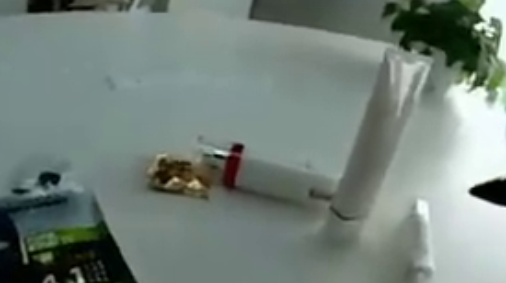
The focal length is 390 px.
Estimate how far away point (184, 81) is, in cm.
63.8
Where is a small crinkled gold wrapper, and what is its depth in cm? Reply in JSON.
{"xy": [172, 173], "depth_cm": 39.6}
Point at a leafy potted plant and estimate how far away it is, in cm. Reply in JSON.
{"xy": [446, 30], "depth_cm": 90.3}
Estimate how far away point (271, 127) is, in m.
0.551
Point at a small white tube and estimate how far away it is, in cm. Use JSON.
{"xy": [400, 78], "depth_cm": 27.7}
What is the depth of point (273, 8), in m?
3.536
